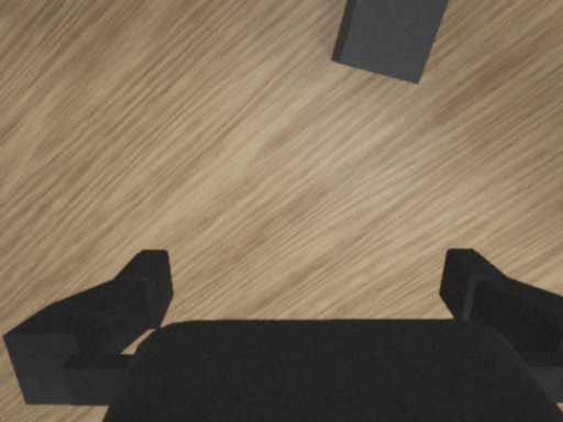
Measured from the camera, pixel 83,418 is 52 centimetres away.
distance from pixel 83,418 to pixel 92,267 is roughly 24 centimetres
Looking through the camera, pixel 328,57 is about 34 centimetres away.
